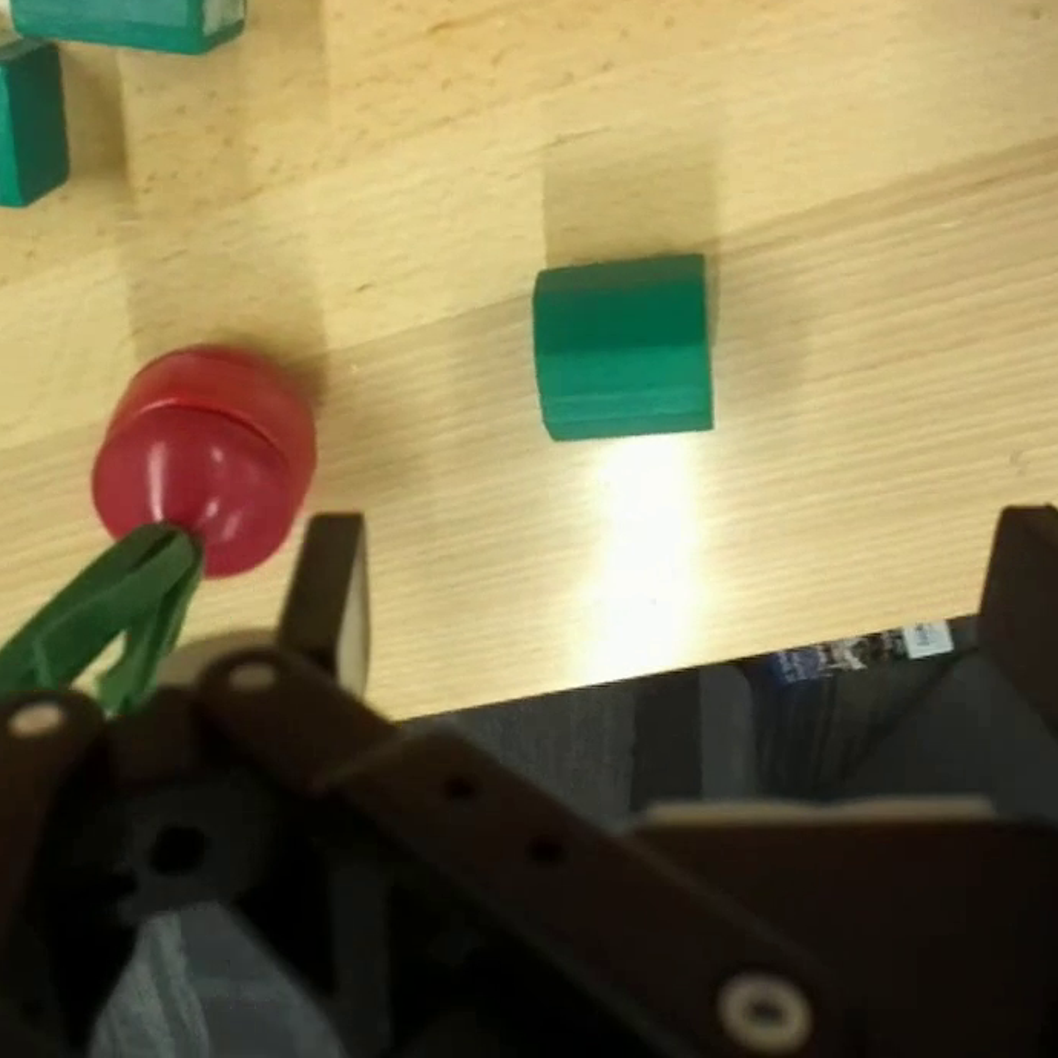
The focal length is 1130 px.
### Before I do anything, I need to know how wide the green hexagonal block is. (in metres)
0.036 m

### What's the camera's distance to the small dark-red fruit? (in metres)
0.251 m

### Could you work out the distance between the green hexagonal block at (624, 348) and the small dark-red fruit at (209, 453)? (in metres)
0.095 m

